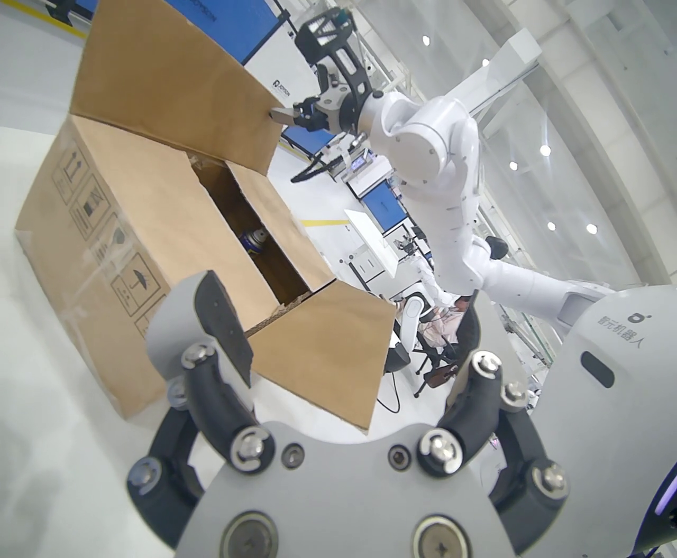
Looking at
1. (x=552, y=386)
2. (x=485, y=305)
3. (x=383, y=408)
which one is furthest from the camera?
(x=383, y=408)

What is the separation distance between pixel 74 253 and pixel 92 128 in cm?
11.0

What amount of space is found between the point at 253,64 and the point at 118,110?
10.456ft

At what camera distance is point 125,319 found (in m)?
0.21

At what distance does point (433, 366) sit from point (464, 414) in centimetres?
293.1

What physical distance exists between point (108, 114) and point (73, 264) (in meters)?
0.14

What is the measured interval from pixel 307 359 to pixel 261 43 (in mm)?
3280

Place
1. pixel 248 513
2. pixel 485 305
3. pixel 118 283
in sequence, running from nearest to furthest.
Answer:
pixel 248 513 → pixel 485 305 → pixel 118 283

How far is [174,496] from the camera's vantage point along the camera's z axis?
0.06 metres

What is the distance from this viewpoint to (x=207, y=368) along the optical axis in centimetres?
7.5

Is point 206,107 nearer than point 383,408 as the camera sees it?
Yes

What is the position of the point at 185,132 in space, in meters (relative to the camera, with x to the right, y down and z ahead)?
(-0.193, -0.176, 0.294)

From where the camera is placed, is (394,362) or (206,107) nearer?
(206,107)

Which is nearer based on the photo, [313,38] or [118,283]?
[118,283]

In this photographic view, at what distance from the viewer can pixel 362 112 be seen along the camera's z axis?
1.068ft

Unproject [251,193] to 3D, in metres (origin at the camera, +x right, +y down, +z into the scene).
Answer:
(-0.139, -0.127, 0.369)

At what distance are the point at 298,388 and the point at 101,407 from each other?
0.716ft

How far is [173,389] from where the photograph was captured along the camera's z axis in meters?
0.08

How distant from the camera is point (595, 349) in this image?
31.9cm

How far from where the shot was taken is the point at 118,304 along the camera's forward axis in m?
0.21

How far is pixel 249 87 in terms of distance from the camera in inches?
13.14

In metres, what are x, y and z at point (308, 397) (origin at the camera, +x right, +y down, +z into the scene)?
(-0.026, 0.083, 0.175)

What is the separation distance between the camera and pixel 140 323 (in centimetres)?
20.2
